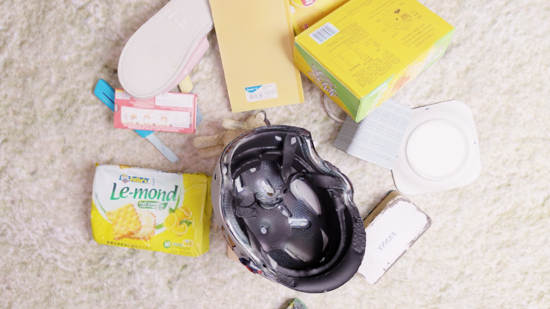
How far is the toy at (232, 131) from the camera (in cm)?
74.3
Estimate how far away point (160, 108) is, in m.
0.734
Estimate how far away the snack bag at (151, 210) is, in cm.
76.0
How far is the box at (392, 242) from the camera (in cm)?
73.4
